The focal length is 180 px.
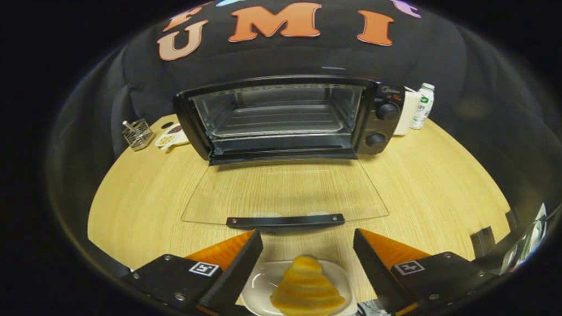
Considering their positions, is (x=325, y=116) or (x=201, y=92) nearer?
(x=201, y=92)

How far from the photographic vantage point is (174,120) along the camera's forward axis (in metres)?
0.694

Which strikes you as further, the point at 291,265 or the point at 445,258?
the point at 291,265

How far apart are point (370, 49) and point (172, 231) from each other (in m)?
0.970

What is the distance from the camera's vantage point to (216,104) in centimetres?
35.3

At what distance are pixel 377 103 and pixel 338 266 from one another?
277mm

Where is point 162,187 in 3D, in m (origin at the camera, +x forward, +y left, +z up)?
(0.337, 0.271, -0.066)

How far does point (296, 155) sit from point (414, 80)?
0.848 meters

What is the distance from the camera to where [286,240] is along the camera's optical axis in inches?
8.85

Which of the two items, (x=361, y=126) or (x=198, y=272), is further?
(x=361, y=126)

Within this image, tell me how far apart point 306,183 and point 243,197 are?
0.113 meters

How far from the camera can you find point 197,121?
296mm

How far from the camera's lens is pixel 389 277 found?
2.32 inches

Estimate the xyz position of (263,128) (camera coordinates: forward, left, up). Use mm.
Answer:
(341, 34, 64)

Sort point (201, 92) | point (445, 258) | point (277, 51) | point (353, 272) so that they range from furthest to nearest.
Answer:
1. point (277, 51)
2. point (201, 92)
3. point (353, 272)
4. point (445, 258)

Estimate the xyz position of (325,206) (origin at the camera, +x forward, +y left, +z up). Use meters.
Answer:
(0.264, -0.069, -0.086)

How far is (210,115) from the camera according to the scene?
33.4 cm

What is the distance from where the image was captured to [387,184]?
0.924 ft

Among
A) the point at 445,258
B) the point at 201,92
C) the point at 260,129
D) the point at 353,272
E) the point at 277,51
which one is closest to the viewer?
the point at 445,258

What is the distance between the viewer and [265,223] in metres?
0.204

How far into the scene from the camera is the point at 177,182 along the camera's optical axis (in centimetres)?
34.6

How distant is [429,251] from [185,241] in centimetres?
38.9

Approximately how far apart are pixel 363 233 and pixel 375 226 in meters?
0.134
